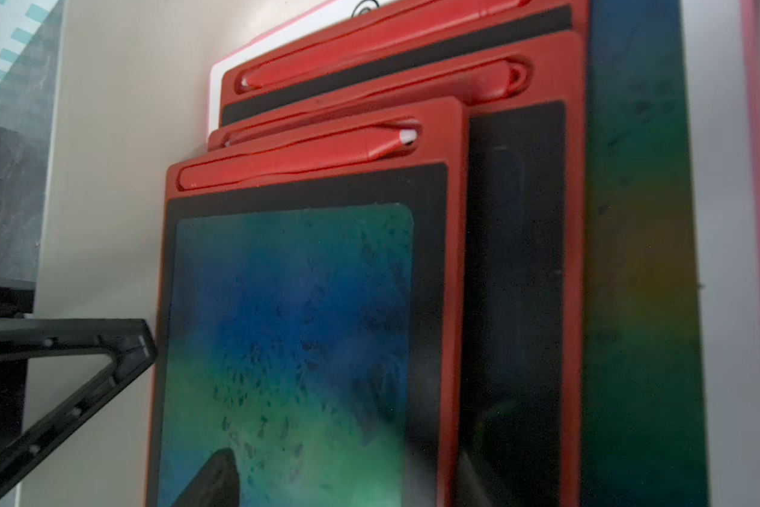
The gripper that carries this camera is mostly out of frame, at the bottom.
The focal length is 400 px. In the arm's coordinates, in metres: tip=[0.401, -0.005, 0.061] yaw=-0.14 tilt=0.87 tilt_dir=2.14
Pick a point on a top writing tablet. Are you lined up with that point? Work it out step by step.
Top writing tablet: at (291, 351)
Spot straight below the gripper: (382, 465)
Gap right in the image ≈ -0.035 m
Gap up in the image ≈ 0.025 m
Image right, in the arm's axes = (cos(yaw), sin(yaw)) = (cos(-0.14), sin(-0.14)) = (0.990, -0.140)
Image up, in the arm's axes = (-sin(yaw), cos(yaw)) = (0.140, 0.990)
Move = gap right × image right + gap up × image up = -0.035 × (0.990, -0.140) + 0.025 × (0.140, 0.990) = (-0.031, 0.030) m
Target = tip + move = (0.401, -0.005) + (-0.031, 0.030) = (0.370, 0.025) m
Distance to move = √((-0.031)² + 0.030²) = 0.043 m
Lined up (within 0.02 m)? 0.043 ≥ 0.02, so no
